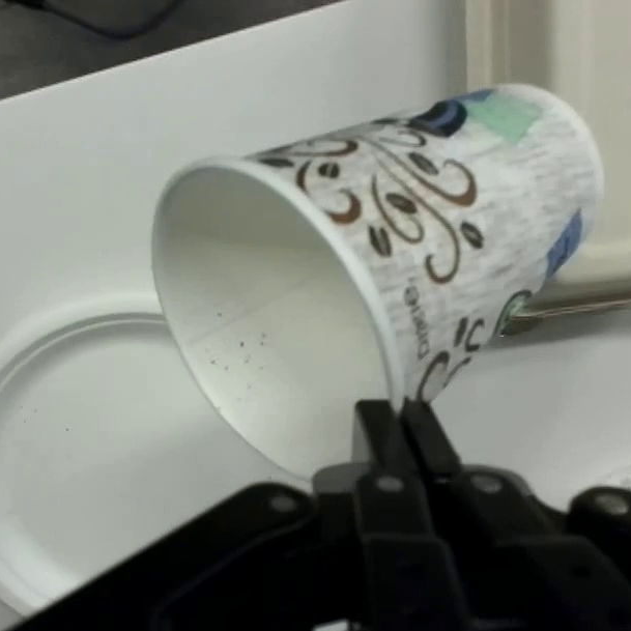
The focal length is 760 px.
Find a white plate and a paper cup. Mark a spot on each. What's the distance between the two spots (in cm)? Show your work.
White plate: pixel (92, 452), depth ≈ 45.3 cm
Paper cup: pixel (354, 247), depth ≈ 15.3 cm
Gap across the image ≈ 13.6 cm
Depth gap = 45.3 − 15.3 = 30.0 cm
Distance = √(gap across the image² + depth gap²) = √(13.6² + 30.0²) = 32.9 cm
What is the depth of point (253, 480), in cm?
46.8
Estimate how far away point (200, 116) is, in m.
0.412
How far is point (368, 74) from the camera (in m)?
0.415
